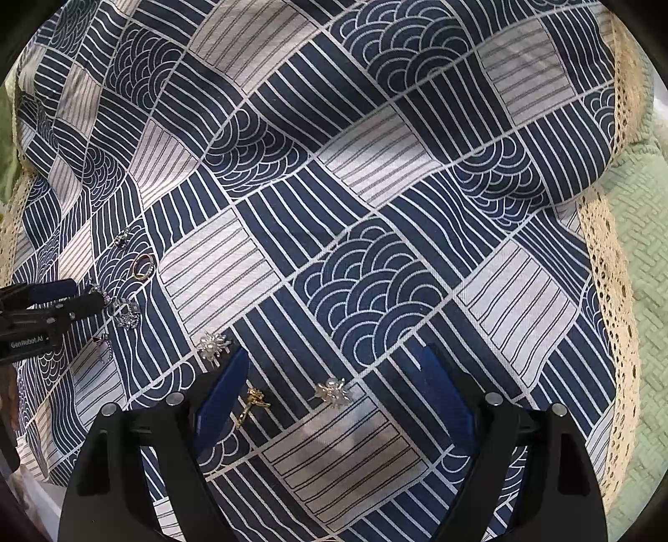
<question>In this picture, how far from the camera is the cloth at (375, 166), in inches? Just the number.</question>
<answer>7.0</answer>
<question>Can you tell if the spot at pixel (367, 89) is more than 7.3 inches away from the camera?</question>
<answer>no</answer>
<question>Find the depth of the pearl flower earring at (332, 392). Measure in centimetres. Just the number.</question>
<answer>13.4</answer>
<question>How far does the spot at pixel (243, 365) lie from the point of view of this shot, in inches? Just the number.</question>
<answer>3.9</answer>
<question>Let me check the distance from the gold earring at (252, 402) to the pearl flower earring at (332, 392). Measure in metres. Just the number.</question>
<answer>0.047</answer>
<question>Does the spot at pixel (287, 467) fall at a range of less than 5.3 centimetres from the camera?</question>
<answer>no</answer>
